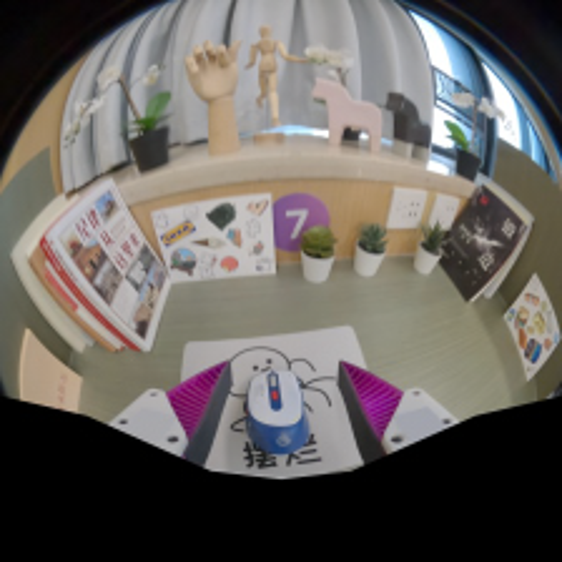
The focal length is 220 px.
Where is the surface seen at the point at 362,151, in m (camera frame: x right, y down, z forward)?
(0.153, -0.243, 0.343)

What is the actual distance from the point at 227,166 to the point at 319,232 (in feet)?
0.590

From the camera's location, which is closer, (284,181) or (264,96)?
(284,181)

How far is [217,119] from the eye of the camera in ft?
0.915

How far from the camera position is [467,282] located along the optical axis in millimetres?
345

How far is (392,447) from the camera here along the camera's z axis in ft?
0.182

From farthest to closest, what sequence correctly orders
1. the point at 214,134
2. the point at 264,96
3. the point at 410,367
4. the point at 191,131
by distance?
1. the point at 191,131
2. the point at 264,96
3. the point at 214,134
4. the point at 410,367

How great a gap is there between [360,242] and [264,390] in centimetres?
29.6

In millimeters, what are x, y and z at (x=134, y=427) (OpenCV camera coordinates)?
(-64, 64, 60)

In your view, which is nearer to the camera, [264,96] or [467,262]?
[467,262]

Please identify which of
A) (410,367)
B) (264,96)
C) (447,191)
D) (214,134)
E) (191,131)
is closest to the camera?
(410,367)

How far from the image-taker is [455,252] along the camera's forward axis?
1.266ft

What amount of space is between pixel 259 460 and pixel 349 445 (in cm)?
10.8

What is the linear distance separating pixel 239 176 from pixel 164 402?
0.309 metres

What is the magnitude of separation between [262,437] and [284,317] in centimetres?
19.1

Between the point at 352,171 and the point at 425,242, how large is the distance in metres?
0.217

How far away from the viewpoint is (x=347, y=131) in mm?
440

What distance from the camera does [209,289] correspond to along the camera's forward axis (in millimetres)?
389

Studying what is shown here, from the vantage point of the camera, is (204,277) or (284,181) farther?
(204,277)

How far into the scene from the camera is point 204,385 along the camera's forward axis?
0.116m

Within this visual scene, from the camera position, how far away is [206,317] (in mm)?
344

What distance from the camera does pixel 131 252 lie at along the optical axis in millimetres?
298

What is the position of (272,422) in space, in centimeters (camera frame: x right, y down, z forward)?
(-0.9, 14.6, 19.0)
